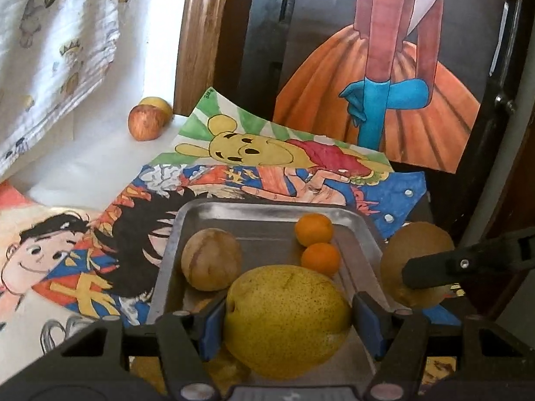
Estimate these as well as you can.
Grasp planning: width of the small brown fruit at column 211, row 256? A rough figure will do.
Around 2 inches.
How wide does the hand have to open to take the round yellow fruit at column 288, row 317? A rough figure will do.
Around 2 inches.
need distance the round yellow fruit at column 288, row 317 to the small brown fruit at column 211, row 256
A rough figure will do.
Around 5 inches.
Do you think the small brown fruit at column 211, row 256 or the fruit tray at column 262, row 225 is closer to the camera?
The small brown fruit.
